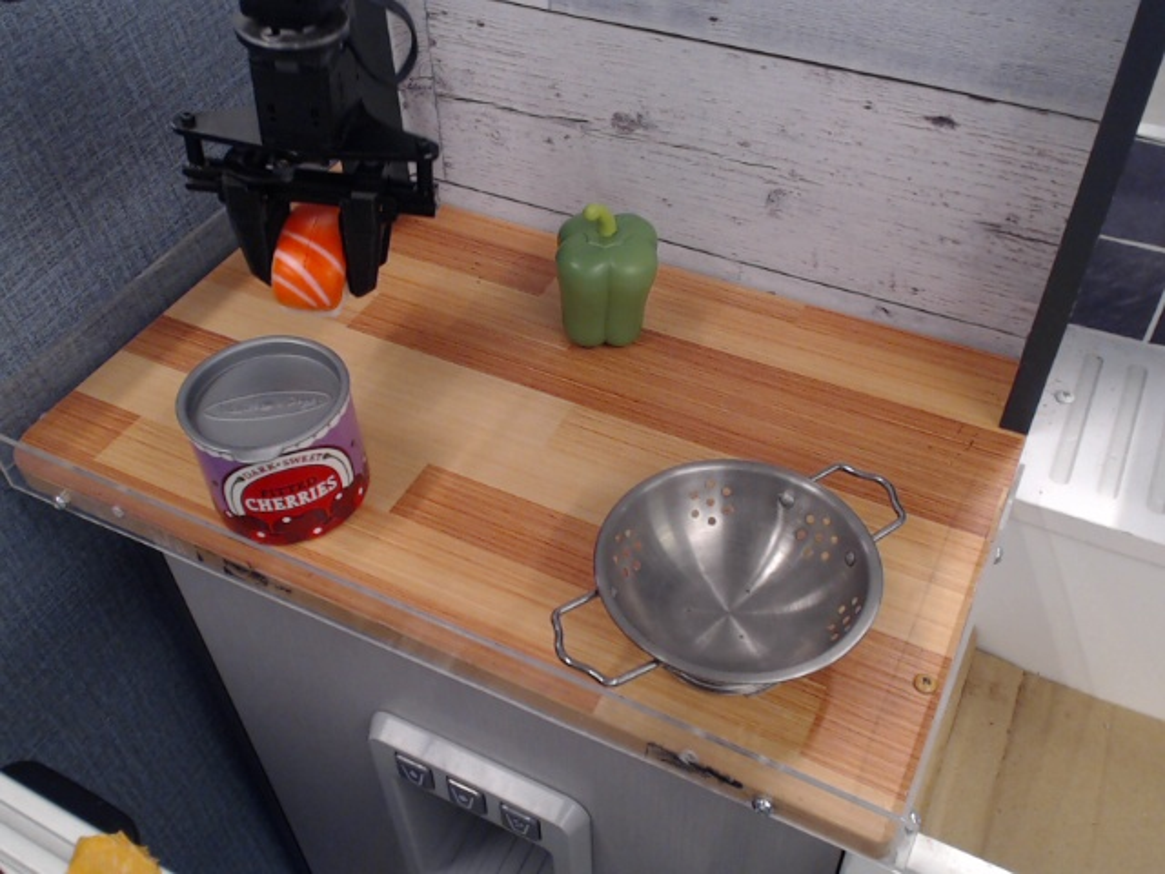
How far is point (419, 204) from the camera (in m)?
0.436
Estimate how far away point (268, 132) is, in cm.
41.3
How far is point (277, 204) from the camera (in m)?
0.456
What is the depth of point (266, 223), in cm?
44.6
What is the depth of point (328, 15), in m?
0.389
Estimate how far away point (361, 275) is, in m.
0.453
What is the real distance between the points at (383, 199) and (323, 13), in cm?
7.2
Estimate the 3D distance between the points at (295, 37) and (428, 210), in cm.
8.2
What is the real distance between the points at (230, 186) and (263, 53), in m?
0.063
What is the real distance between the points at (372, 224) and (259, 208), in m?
0.045
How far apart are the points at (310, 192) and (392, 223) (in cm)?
3.8
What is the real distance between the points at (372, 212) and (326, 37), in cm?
6.8
